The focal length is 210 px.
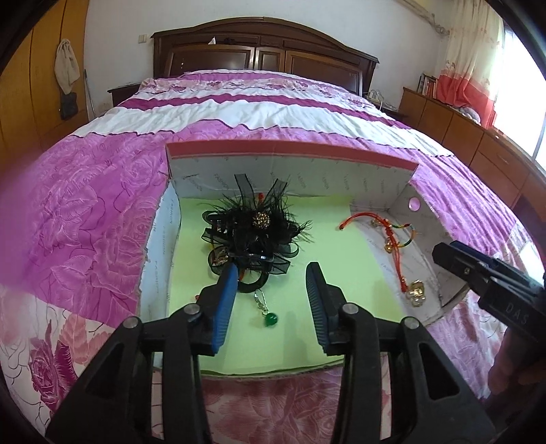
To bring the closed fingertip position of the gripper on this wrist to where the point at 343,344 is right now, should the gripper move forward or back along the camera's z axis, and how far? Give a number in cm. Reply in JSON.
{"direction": "back", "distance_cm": 6.8}

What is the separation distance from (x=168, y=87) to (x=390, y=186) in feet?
3.916

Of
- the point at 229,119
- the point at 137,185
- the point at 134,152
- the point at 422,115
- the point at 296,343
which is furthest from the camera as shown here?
the point at 422,115

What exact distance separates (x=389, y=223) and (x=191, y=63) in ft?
5.970

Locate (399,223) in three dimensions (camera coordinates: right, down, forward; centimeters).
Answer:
(17.3, 0.7, 24.1)

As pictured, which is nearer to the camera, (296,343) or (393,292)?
(296,343)

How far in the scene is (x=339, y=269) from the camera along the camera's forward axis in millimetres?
184

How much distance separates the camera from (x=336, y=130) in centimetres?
50.7

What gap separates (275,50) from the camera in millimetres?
1329

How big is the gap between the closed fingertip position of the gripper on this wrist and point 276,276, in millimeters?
44

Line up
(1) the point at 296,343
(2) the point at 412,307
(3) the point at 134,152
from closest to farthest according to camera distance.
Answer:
(1) the point at 296,343
(2) the point at 412,307
(3) the point at 134,152

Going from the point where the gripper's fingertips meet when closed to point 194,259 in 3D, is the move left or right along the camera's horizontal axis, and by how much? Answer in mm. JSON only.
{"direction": "left", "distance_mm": 66}

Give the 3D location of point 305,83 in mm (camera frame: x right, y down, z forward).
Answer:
(231, -867, 1141)

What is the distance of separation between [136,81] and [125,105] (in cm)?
132.2

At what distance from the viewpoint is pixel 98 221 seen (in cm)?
18.1

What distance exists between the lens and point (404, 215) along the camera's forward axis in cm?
23.3

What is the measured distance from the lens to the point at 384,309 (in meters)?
0.154

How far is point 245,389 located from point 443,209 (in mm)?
406

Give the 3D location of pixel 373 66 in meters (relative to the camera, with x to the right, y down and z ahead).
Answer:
(1.010, -1.477, 1.456)

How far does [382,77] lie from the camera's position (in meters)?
1.564

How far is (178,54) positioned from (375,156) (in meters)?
1.854

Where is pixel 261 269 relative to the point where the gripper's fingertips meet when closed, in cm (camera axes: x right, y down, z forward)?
(-0.6, 0.4, 2.5)

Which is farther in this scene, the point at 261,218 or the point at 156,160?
the point at 156,160

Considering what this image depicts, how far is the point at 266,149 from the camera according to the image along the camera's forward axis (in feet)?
0.561

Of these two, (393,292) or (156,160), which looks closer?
(393,292)

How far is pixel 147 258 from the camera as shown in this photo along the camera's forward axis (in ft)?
0.384

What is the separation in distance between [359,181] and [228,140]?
0.146 meters
